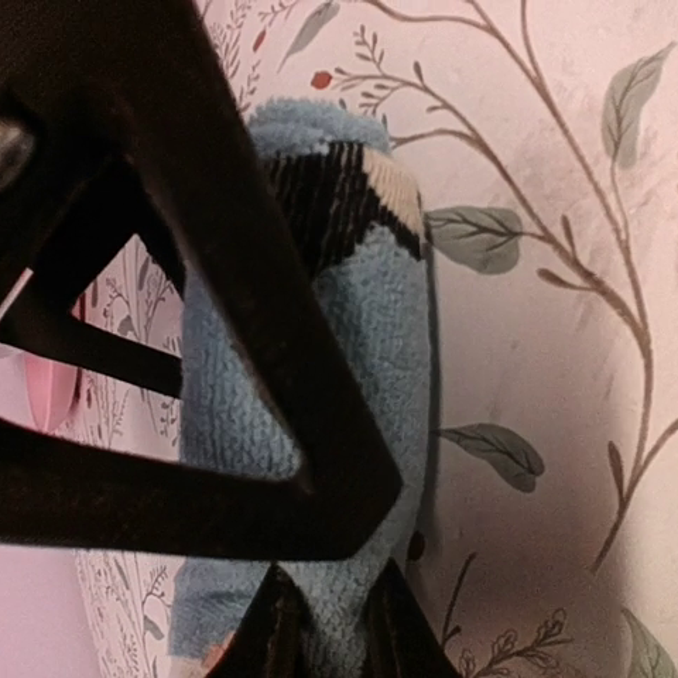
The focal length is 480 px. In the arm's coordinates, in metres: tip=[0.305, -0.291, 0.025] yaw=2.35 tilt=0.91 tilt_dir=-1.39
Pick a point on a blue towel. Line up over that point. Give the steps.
Blue towel: pixel (352, 205)
Where the gripper would land: (404, 544)
Offset right in the picture ≈ 0.005 m, ignoring height (the point only appears left of the landing spot because of the viewpoint)
Offset up in the picture ≈ 0.076 m
Picture right, in the arm's axes = (cos(yaw), sin(yaw)) = (cos(2.35), sin(2.35)) = (-0.703, 0.711)
Picture up, in the arm's axes = (-sin(yaw), cos(yaw)) = (-0.711, -0.703)
Move = offset right × picture right + offset up × picture up = 0.005 × (-0.703, 0.711) + 0.076 × (-0.711, -0.703) = (-0.058, -0.050) m
New position = tip + move = (0.305, -0.291) + (-0.058, -0.050) = (0.247, -0.341) m
Distance to move = √((-0.058)² + (-0.050)²) = 0.077 m
Lined up before the move (within 0.02 m)? 0.077 ≥ 0.02, so no
